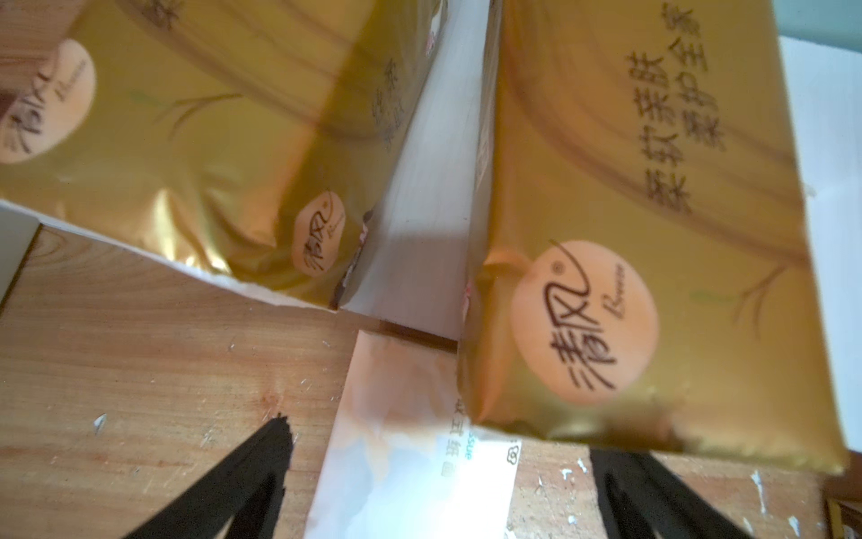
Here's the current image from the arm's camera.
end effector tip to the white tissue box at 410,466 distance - 5 cm.
